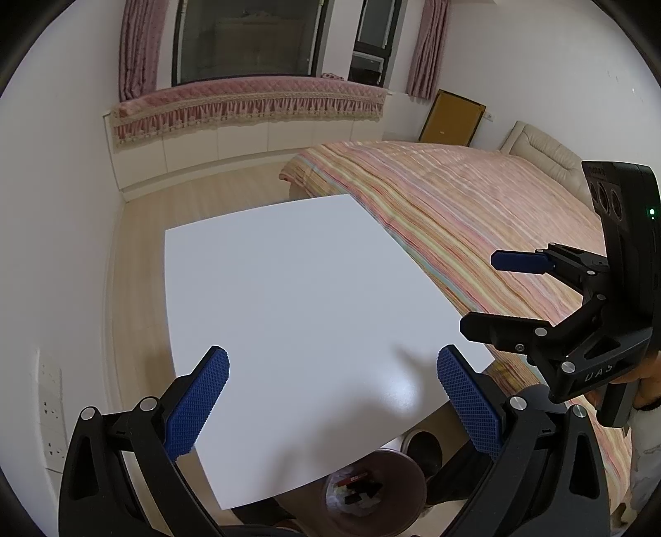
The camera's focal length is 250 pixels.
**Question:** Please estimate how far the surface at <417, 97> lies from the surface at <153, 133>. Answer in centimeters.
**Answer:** 267.7 centimeters

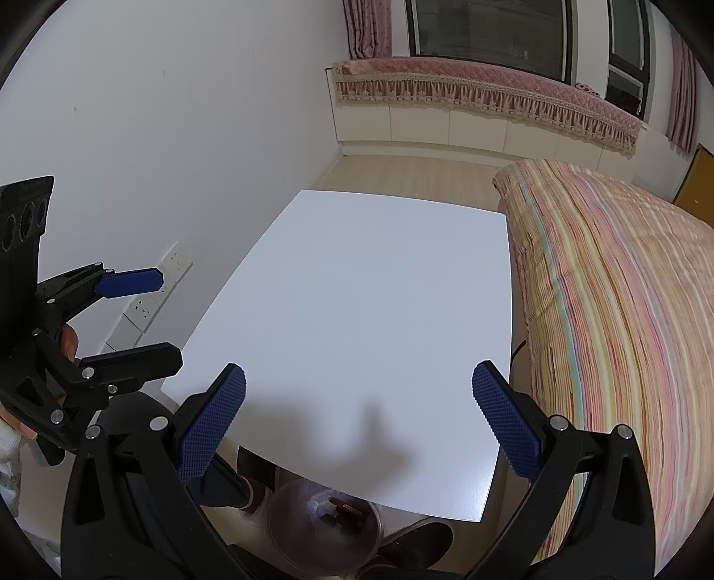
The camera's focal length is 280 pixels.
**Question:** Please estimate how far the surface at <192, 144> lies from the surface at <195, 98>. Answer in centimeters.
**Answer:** 14.5 centimeters

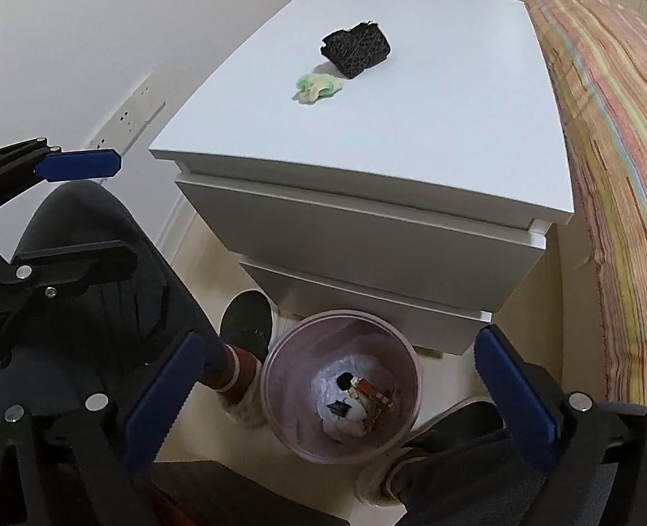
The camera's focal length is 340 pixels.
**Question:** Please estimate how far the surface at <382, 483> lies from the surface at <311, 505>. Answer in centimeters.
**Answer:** 16.4 centimeters

